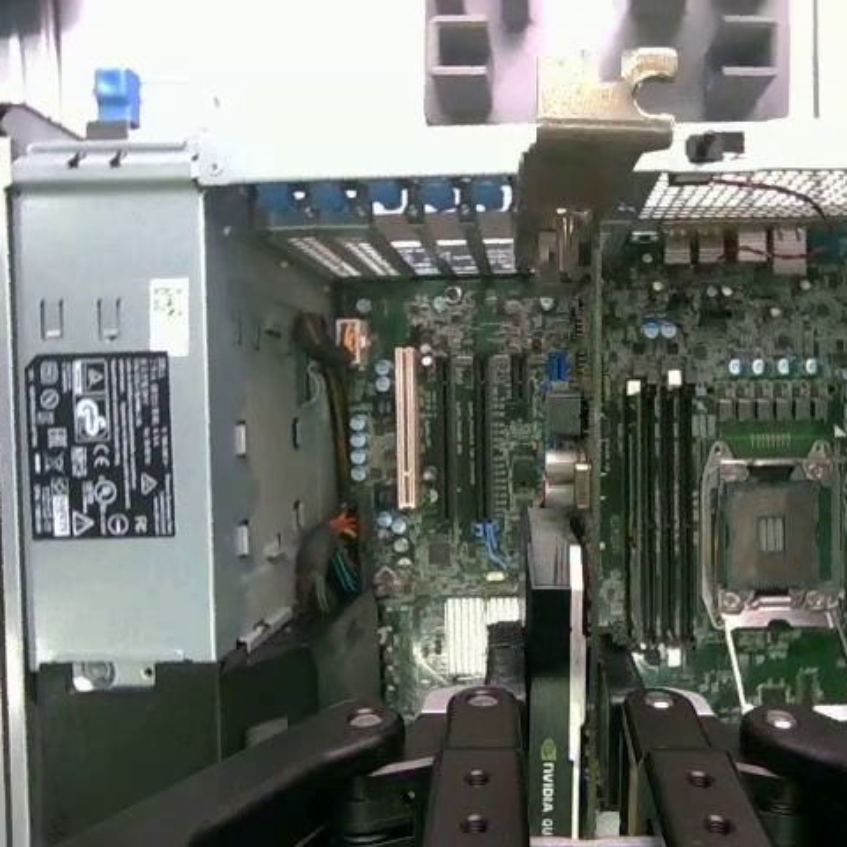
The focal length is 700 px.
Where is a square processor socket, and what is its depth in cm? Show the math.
Pixel: (772, 554)
Edge pixels: (772, 484), (772, 590)
Size in the image = 590 - 484 = 106 px
Actual size ~ 5.8 cm
Distance from the camera = focal length * actual size / size in the image = 700 * 5.8 / 106 = 38.3 cm
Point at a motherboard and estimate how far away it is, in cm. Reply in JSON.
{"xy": [749, 369], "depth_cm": 37.8}
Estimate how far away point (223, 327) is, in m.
0.251
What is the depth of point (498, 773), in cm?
8.4
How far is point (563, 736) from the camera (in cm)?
12.8
